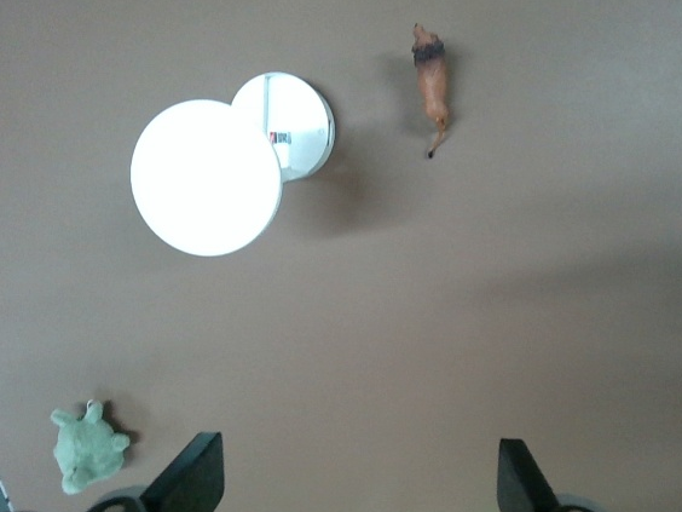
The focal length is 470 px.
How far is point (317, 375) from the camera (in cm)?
63.4
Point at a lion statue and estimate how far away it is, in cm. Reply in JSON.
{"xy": [432, 91], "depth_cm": 48.7}
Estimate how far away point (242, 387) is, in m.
0.647
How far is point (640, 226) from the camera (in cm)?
55.5
